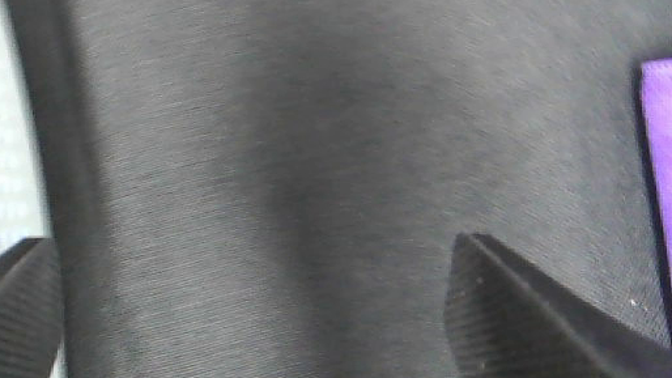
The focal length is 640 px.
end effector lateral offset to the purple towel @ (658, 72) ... right: 186 millimeters
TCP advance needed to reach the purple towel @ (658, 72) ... 178 millimeters
